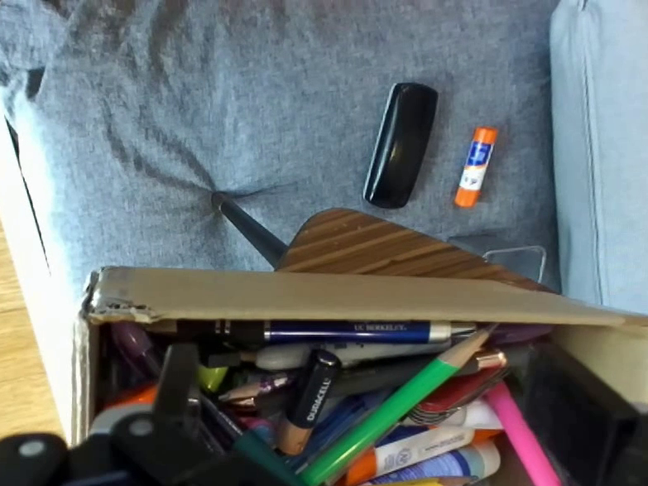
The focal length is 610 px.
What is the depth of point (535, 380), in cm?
15.5
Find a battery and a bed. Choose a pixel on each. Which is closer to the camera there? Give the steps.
Battery: at (309, 398), depth: about 25.4 cm
Bed: at (228, 99), depth: about 74.8 cm
Comparison: 25.4 < 74.8
Closer to the camera: battery
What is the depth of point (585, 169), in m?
0.79
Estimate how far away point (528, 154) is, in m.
0.83
